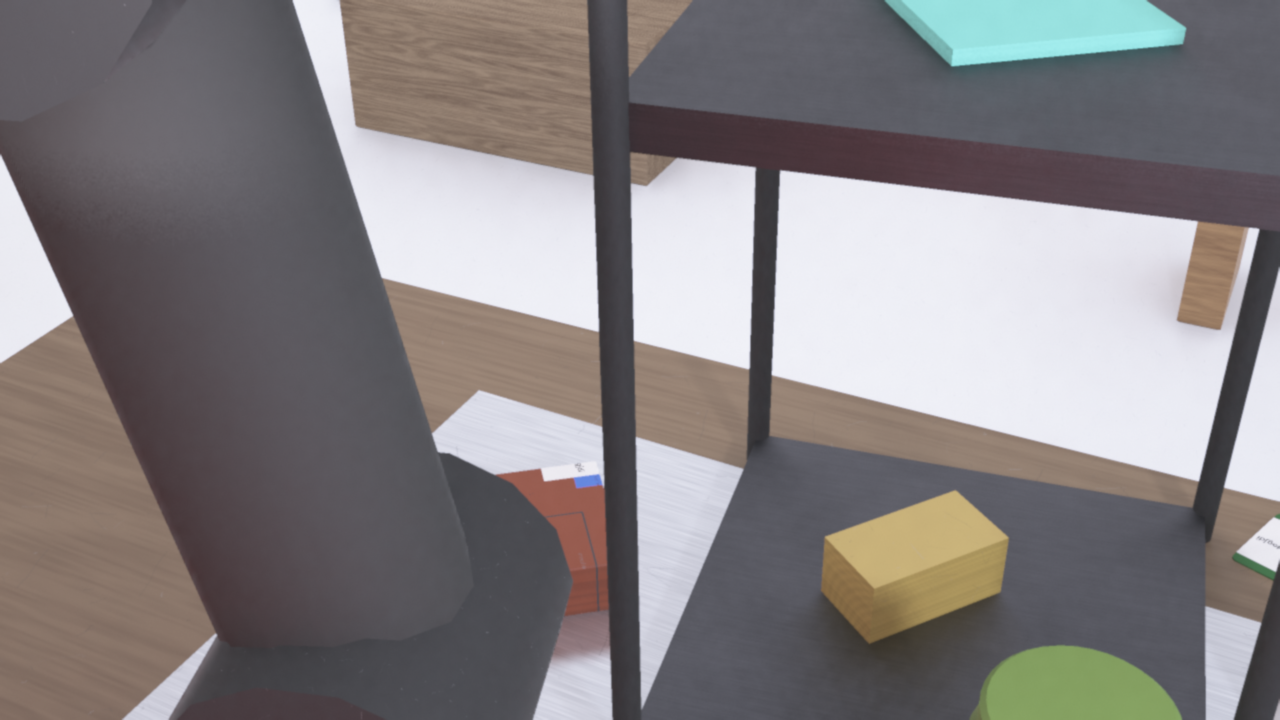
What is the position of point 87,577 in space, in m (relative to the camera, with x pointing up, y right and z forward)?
(-0.114, -0.288, 0.774)

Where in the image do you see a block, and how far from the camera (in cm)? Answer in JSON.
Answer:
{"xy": [913, 565], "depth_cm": 69.3}

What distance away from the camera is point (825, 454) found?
2.703 ft

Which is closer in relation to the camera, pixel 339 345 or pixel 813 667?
pixel 339 345

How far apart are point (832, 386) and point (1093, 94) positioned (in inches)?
63.16

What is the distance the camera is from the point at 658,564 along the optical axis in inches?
30.52

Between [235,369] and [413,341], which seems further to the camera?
[413,341]

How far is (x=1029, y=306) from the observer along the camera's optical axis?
7.389ft

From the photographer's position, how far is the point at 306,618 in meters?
0.415

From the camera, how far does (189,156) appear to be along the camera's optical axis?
347mm

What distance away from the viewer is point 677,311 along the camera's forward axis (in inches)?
88.78

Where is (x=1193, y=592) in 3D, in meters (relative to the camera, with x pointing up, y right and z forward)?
(-0.114, 0.271, 0.725)

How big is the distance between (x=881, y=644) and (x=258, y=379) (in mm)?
405

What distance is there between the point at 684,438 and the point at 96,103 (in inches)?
22.19

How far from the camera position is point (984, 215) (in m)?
2.503

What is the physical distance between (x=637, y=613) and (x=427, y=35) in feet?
7.210

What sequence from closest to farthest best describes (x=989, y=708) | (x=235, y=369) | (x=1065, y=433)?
1. (x=235, y=369)
2. (x=989, y=708)
3. (x=1065, y=433)

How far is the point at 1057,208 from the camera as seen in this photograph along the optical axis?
2.521 meters
